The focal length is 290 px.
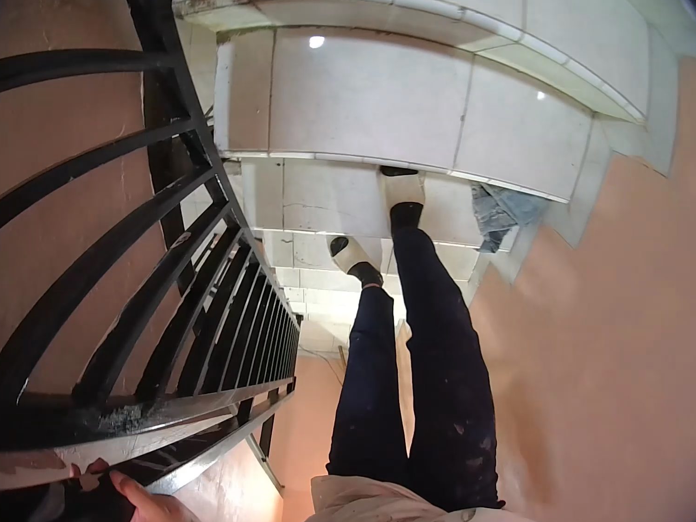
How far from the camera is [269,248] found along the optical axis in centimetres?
111.6

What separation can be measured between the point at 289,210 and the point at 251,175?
0.16 meters

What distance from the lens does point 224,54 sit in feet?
1.39

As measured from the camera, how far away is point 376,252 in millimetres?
1139

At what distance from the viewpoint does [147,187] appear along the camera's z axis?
0.33 metres

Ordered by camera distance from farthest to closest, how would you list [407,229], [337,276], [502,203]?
[337,276], [502,203], [407,229]

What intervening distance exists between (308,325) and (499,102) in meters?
2.52

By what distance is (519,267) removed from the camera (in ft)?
2.77

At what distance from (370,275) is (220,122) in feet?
2.64

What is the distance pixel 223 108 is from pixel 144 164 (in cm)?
26.1

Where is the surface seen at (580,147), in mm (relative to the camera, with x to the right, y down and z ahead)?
(601, -294, 507)

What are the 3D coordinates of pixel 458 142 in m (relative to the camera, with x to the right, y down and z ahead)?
(0.237, -0.255, 0.543)

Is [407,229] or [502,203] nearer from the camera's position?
[407,229]

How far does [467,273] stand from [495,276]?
0.667 ft

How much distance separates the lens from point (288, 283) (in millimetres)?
1477

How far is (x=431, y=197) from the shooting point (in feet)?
2.60

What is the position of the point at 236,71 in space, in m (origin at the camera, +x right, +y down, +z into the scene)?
(-0.222, -0.383, 0.448)

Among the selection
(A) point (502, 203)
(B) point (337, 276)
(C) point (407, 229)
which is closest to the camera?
(C) point (407, 229)

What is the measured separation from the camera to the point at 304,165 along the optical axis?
75.9 centimetres

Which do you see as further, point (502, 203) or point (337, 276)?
point (337, 276)

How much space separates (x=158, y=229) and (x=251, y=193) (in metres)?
0.45

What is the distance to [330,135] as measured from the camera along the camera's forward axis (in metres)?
0.54
